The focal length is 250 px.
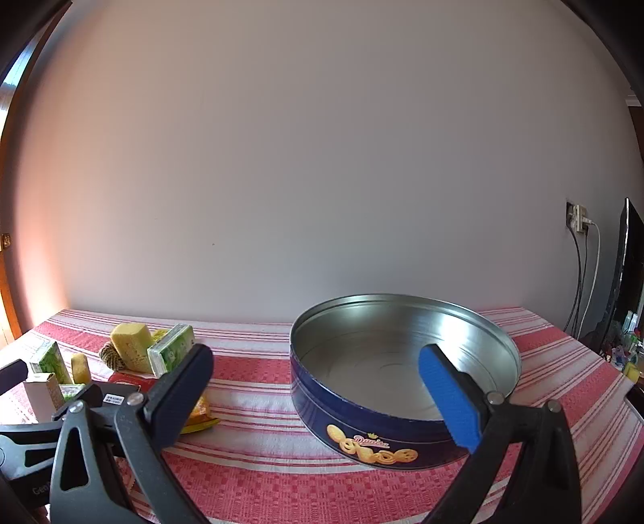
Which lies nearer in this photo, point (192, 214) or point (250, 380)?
point (250, 380)

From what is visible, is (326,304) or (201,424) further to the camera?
(326,304)

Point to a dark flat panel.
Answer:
(630, 274)

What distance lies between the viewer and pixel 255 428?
193mm

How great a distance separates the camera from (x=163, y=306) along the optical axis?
0.41 m

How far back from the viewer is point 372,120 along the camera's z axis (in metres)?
0.34

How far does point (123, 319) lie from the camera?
0.38 metres

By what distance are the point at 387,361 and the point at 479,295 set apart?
0.29 metres

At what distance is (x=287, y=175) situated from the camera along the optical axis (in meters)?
0.36

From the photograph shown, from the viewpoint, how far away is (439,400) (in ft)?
0.27

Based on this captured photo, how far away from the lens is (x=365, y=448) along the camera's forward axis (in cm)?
14.8

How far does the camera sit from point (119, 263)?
381mm

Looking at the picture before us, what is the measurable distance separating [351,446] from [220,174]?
0.40 m

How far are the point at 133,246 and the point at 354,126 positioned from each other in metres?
0.45

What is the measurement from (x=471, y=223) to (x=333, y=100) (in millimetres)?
329

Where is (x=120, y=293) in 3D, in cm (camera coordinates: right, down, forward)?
(-40.3, 3.6, 39.7)

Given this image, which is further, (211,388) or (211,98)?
(211,98)

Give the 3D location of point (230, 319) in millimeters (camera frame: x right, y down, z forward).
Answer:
(-149, 77, 421)
